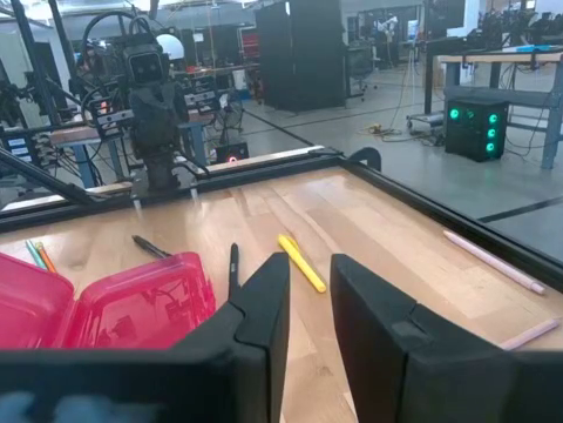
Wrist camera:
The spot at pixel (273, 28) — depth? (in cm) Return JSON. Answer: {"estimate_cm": 458.1}
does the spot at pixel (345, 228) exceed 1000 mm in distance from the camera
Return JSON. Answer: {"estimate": false}
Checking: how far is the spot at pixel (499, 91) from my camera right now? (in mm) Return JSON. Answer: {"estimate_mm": 3392}
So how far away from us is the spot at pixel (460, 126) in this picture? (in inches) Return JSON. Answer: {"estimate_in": 133.6}
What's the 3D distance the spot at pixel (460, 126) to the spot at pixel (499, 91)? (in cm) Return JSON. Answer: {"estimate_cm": 47.1}
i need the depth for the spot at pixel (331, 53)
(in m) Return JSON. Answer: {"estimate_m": 4.615}
